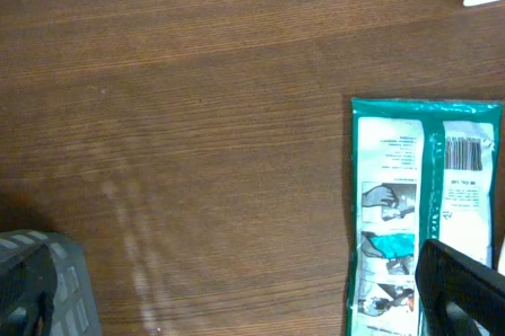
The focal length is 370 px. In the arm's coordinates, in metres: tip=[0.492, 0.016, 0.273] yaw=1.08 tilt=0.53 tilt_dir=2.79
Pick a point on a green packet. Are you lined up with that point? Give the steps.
Green packet: pixel (424, 140)
Going straight down, the gripper lands at: (258, 184)
Error right in the picture ≈ 0.157 m
Error up in the picture ≈ 0.045 m
Picture right, in the arm's axes = (cos(yaw), sin(yaw)) = (cos(1.08), sin(1.08)) = (0.471, 0.882)
Picture up, in the arm's axes = (-sin(yaw), cos(yaw)) = (-0.882, 0.471)
Move = error right * picture right + error up * picture up = 0.157 * (0.471, 0.882) + 0.045 * (-0.882, 0.471) = (0.034, 0.160) m
New position = tip + move = (0.492, 0.016) + (0.034, 0.160) = (0.526, 0.176) m
Distance to move = sqrt(0.034^2 + 0.160^2) = 0.164 m
Lined up (within 0.02 m)? 0.164 >= 0.02, so no
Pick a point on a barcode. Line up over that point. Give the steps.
Barcode: pixel (461, 146)
Going straight down, the gripper lands at: (258, 184)
Error right in the picture ≈ 0.193 m
Error up in the picture ≈ 0.041 m
Picture right, in the arm's axes = (cos(yaw), sin(yaw)) = (cos(1.08), sin(1.08)) = (0.471, 0.882)
Picture up, in the arm's axes = (-sin(yaw), cos(yaw)) = (-0.882, 0.471)
Move = error right * picture right + error up * picture up = 0.193 * (0.471, 0.882) + 0.041 * (-0.882, 0.471) = (0.055, 0.190) m
New position = tip + move = (0.492, 0.016) + (0.055, 0.190) = (0.547, 0.206) m
Distance to move = sqrt(0.055^2 + 0.190^2) = 0.198 m
Lined up before the move (within 0.02 m)? 0.198 >= 0.02, so no
